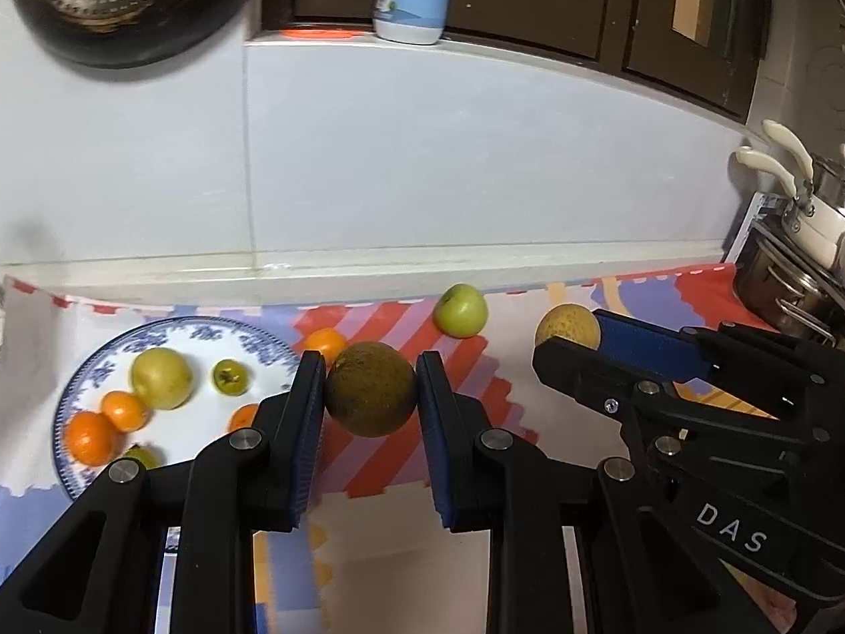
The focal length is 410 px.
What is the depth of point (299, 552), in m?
0.204
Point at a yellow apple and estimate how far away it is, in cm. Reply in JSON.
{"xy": [162, 378], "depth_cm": 26.2}
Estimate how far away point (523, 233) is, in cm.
41.2
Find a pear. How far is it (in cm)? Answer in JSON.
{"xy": [567, 326], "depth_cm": 14.3}
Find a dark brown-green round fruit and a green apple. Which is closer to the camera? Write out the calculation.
Dark brown-green round fruit: at (370, 388), depth ≈ 10.9 cm
Green apple: at (462, 311), depth ≈ 35.5 cm
Depths: 10.9 < 35.5
Closer: dark brown-green round fruit
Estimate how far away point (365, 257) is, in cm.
39.1
